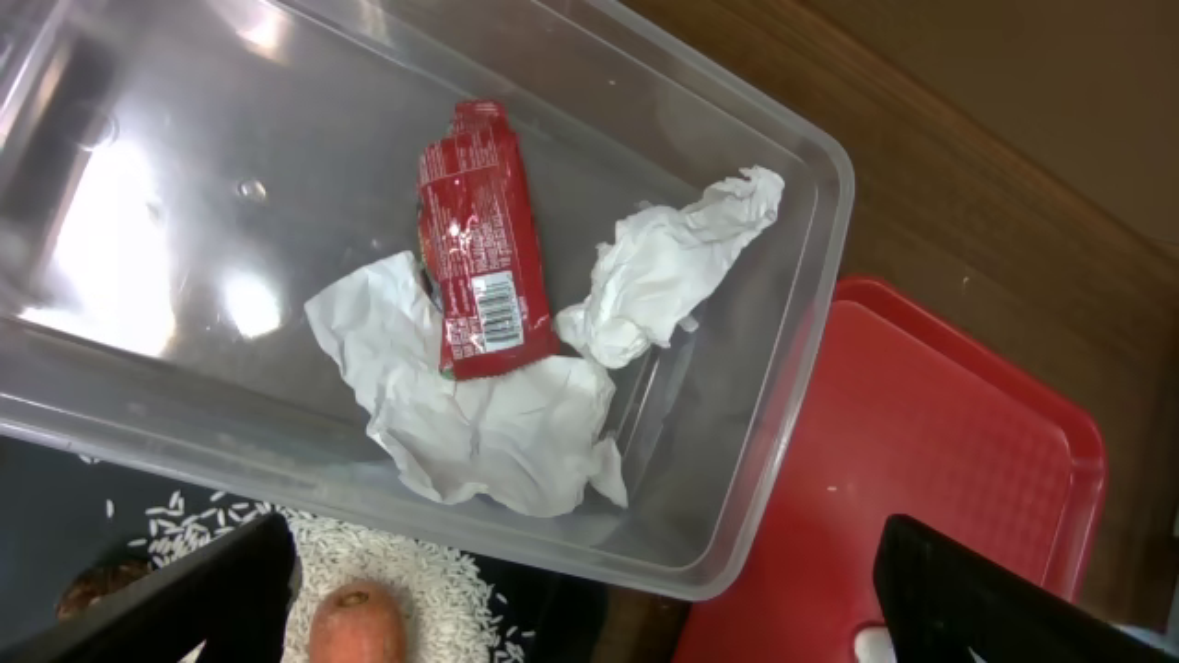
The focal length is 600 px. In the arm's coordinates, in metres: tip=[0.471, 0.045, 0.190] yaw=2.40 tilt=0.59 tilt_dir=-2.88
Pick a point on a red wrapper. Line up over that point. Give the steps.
Red wrapper: at (476, 231)
Going straight down, the gripper lands at: (453, 427)
Gap right in the image ~ 0.008 m
Gap up in the image ~ 0.082 m
Image right, in the arm's axes = (cos(yaw), sin(yaw)) = (cos(2.40), sin(2.40)) = (-0.737, 0.675)
Image up, in the arm's axes = (-sin(yaw), cos(yaw)) = (-0.675, -0.737)
Move = gap right * image right + gap up * image up = 0.008 * (-0.737, 0.675) + 0.082 * (-0.675, -0.737) = (-0.061, -0.055) m
New position = tip + move = (0.471, 0.045) + (-0.061, -0.055) = (0.410, -0.010) m
Distance to move = sqrt((-0.061)**2 + (-0.055)**2) = 0.082 m
Lined up already (within 0.02 m)? 0.082 >= 0.02, so no
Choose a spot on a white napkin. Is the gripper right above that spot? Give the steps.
White napkin: at (492, 435)
Going straight down, the gripper lands at: (453, 427)
Gap right in the image ~ 0.018 m
Gap up in the image ~ -0.005 m
Image right, in the arm's axes = (cos(yaw), sin(yaw)) = (cos(2.40), sin(2.40)) = (-0.737, 0.675)
Image up, in the arm's axes = (-sin(yaw), cos(yaw)) = (-0.675, -0.737)
Move = gap right * image right + gap up * image up = 0.018 * (-0.737, 0.675) + (-0.005) * (-0.675, -0.737) = (-0.010, 0.016) m
New position = tip + move = (0.471, 0.045) + (-0.010, 0.016) = (0.461, 0.061) m
Distance to move = sqrt((-0.010)**2 + 0.016**2) = 0.019 m
Lined up (within 0.02 m)? 0.019 < 0.02, so yes
